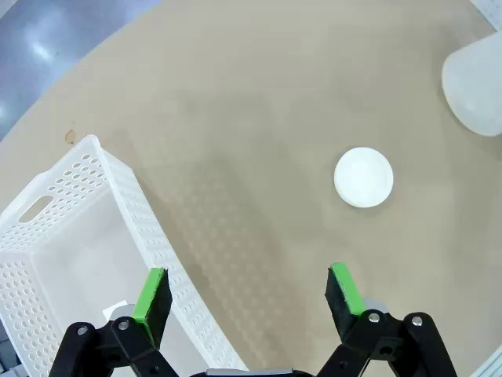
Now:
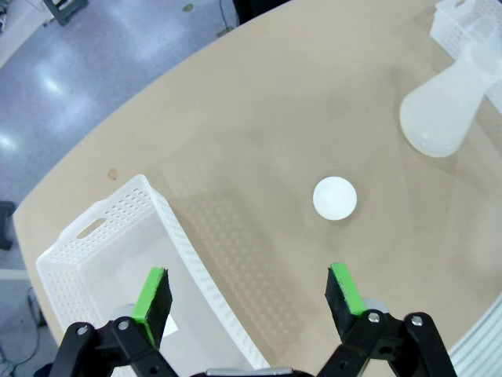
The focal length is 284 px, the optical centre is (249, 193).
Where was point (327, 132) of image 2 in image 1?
[353, 88]
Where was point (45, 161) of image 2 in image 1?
hidden
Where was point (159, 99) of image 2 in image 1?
[133, 42]
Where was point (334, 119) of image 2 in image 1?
[362, 73]
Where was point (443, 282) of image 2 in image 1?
[481, 291]
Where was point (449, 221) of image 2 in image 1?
[493, 217]
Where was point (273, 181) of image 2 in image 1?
[279, 149]
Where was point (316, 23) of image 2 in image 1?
out of view
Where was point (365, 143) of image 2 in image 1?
[402, 107]
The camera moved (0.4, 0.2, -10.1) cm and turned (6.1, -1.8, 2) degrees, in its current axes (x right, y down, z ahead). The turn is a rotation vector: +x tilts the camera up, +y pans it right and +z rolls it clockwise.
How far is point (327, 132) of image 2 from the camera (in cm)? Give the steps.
In image 1: (353, 88)
Lens distortion: too large to triangulate
Depth ≈ 36.5 cm
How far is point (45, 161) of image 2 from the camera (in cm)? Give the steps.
In image 1: hidden, so can't triangulate
Depth ≈ 148.7 cm
